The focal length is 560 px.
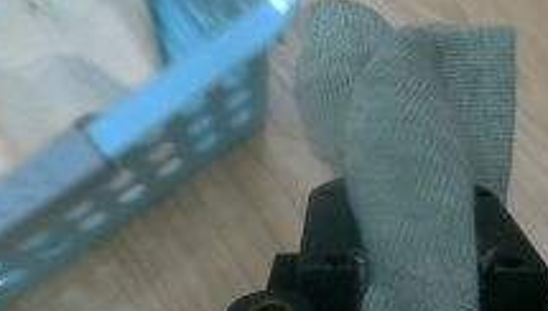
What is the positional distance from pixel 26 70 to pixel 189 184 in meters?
0.072

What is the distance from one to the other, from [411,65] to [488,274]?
39 mm

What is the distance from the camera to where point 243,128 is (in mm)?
211

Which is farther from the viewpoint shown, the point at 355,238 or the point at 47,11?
the point at 47,11

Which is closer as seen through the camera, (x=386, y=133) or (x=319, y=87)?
(x=386, y=133)

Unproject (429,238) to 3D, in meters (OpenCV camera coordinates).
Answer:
(0.023, 0.012, 0.079)

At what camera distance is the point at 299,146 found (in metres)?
0.222

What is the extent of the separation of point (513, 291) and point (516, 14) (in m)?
0.205

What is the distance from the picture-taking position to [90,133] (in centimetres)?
13.4

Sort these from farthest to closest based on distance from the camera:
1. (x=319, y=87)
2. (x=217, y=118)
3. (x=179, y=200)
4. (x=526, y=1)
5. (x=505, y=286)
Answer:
(x=526, y=1) > (x=179, y=200) > (x=217, y=118) > (x=319, y=87) > (x=505, y=286)

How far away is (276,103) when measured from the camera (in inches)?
9.00

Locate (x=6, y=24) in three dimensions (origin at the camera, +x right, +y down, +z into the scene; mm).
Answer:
(-101, -49, 230)

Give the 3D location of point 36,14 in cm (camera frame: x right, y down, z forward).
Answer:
(-9.0, -5.4, 23.1)

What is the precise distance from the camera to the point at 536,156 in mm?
218

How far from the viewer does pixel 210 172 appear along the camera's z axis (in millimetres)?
218

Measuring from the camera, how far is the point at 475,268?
3.00 inches

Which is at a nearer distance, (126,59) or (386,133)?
(386,133)

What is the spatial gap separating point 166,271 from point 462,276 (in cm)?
14.7

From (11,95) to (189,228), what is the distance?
77 mm

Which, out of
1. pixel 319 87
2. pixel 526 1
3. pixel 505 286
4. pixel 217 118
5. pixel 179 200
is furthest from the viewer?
pixel 526 1

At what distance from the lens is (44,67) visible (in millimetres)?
219

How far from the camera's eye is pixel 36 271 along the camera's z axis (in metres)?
0.193
